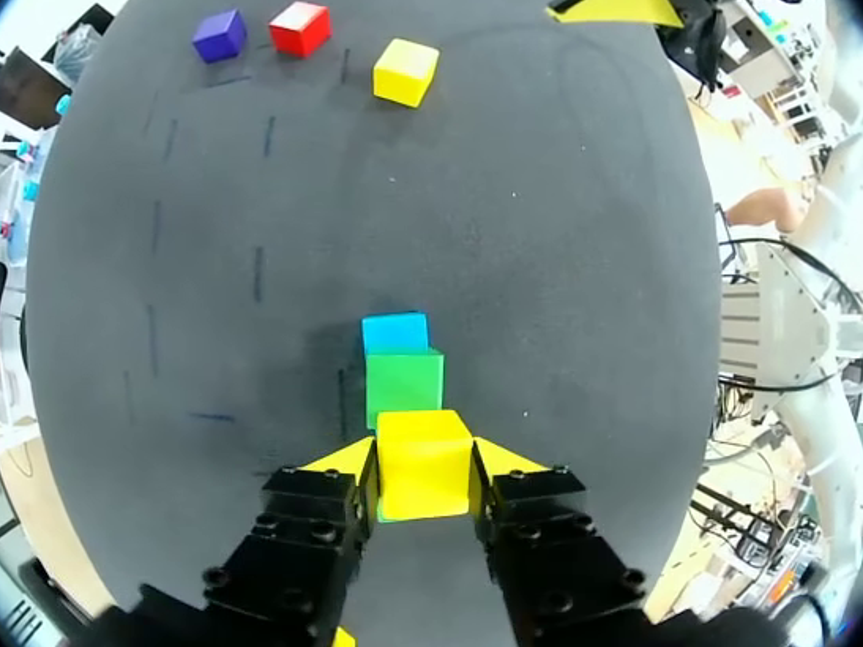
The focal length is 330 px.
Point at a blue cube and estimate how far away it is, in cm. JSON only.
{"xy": [403, 332], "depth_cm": 15.5}
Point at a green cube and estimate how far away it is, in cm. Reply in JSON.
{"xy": [406, 379], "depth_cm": 12.7}
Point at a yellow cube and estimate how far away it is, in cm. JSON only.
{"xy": [406, 65], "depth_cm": 15.0}
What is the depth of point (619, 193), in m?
0.202
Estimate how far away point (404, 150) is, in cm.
18.3
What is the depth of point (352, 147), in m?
0.179
